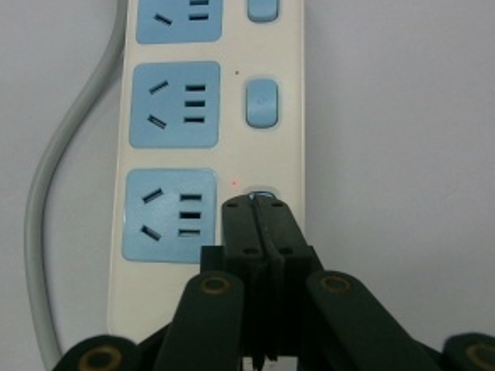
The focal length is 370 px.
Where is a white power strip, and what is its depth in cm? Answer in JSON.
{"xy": [209, 149], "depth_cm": 13.6}
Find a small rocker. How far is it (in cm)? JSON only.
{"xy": [261, 195], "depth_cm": 12.7}
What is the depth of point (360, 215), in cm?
15.4
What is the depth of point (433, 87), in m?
0.158
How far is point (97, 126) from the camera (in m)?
0.174
